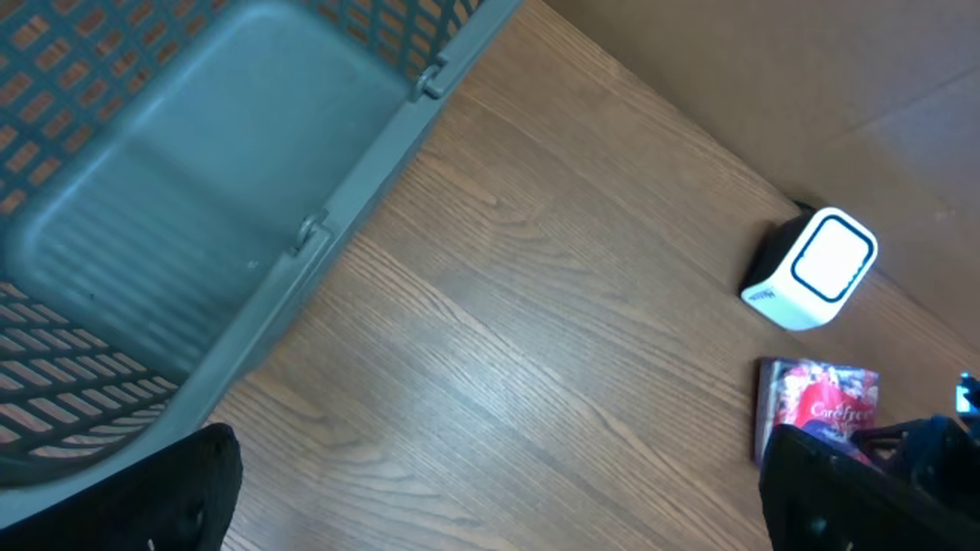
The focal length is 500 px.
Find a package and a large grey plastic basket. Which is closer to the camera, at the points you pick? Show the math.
Package: at (818, 397), depth ≈ 55.4 cm
Large grey plastic basket: at (247, 109), depth ≈ 49.6 cm
Compare the depths: 49.6 < 55.4
Closer to the camera: large grey plastic basket
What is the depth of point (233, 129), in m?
0.489
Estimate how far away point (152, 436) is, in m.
0.200
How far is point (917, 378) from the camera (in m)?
0.648
